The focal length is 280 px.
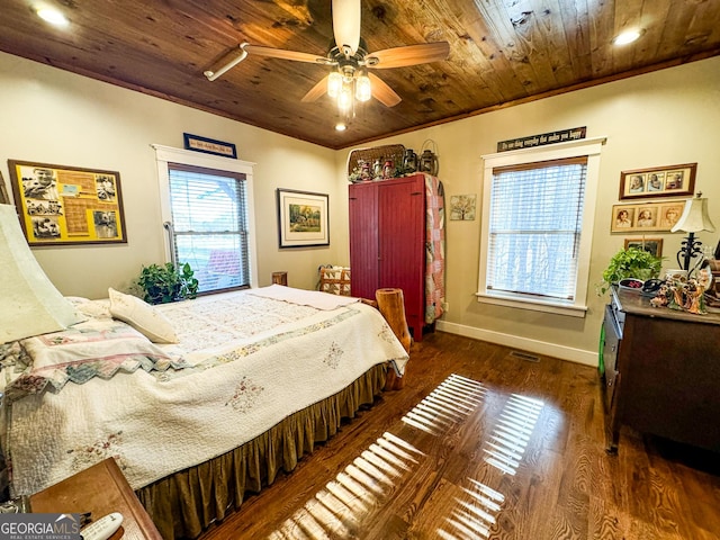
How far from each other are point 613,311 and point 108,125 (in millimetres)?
4322

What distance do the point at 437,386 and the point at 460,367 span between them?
0.47 meters

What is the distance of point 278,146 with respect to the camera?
371 cm

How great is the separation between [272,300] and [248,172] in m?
1.81

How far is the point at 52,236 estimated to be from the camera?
2.25m

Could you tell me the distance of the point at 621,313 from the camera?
1688 millimetres

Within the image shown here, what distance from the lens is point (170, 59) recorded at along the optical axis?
2193mm

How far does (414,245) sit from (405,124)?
1.57 m

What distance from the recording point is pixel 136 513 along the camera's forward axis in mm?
667

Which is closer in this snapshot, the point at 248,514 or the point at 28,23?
the point at 248,514

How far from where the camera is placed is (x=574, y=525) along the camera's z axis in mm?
1290

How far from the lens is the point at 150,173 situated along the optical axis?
8.92 ft

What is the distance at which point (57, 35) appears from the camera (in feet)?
6.28

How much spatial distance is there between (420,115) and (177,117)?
258 cm

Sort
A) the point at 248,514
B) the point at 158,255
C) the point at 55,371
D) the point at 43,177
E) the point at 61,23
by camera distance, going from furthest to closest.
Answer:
1. the point at 158,255
2. the point at 43,177
3. the point at 61,23
4. the point at 248,514
5. the point at 55,371

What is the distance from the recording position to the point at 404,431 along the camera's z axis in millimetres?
1918

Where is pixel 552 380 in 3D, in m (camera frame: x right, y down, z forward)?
(1.71, 0.98, 2.52)

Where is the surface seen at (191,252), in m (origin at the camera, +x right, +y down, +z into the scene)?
(-1.84, -0.19, 3.10)

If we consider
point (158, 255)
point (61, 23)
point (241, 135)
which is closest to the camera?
point (61, 23)

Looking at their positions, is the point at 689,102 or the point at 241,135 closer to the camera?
the point at 689,102

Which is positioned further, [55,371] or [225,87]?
[225,87]

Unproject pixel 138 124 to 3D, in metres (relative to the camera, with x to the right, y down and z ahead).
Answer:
(-2.04, -1.35, 2.62)

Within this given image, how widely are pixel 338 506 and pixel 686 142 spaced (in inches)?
140
